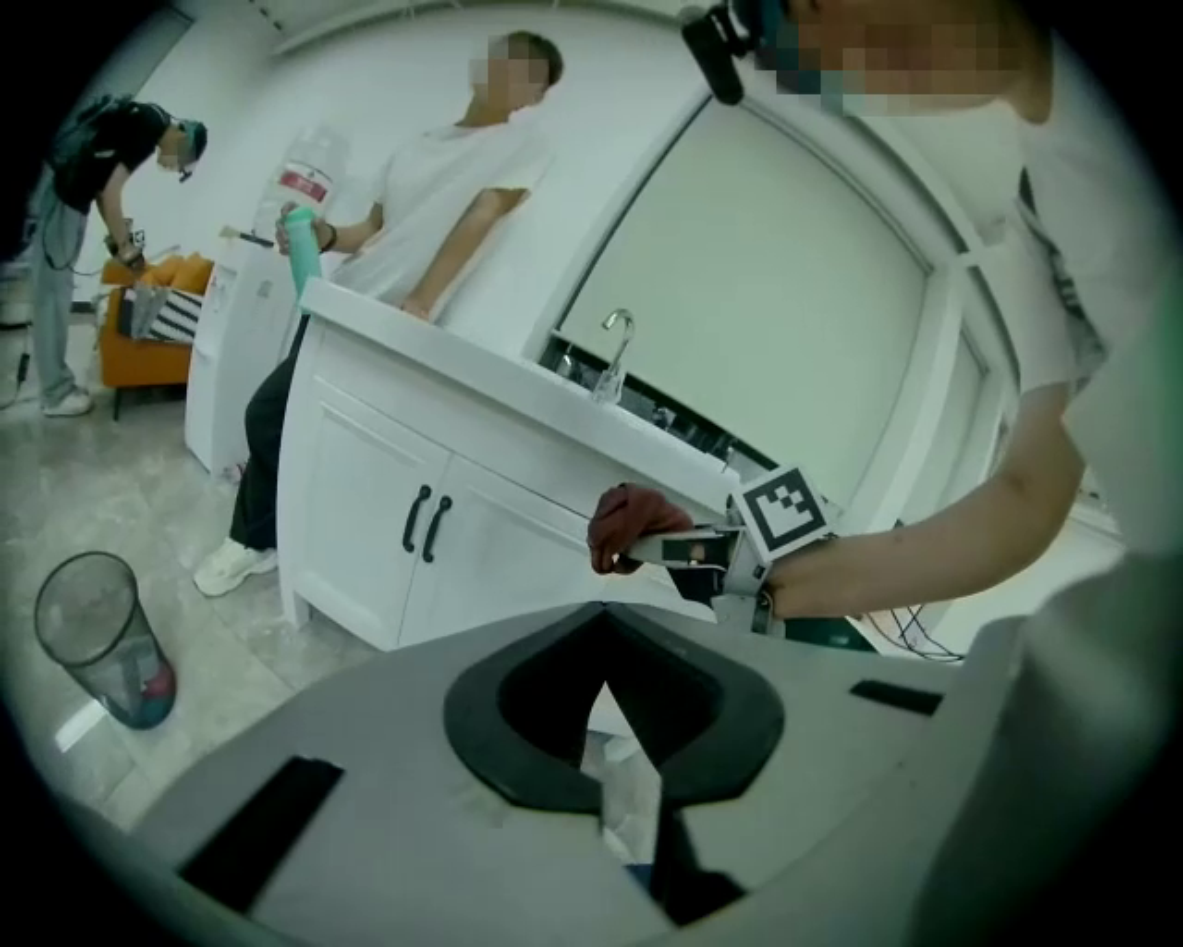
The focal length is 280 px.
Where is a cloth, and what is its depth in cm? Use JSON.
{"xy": [625, 522], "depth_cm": 26.0}
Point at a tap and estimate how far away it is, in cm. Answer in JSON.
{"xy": [609, 383], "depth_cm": 70.6}
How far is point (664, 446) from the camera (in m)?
0.329
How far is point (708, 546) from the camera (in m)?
0.236
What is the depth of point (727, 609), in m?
0.227
